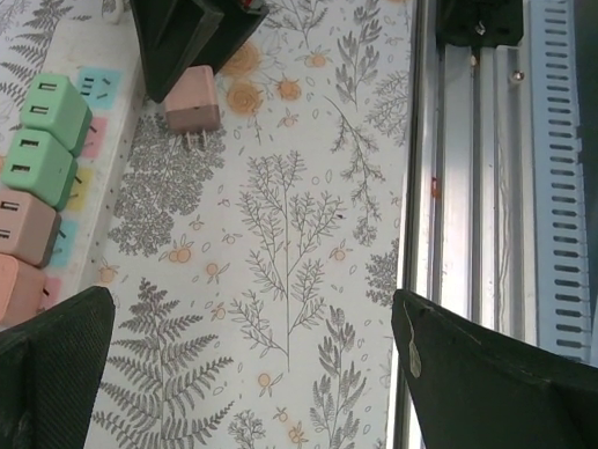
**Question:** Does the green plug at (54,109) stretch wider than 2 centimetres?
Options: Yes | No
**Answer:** Yes

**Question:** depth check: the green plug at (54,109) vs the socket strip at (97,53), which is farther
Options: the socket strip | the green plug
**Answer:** the socket strip

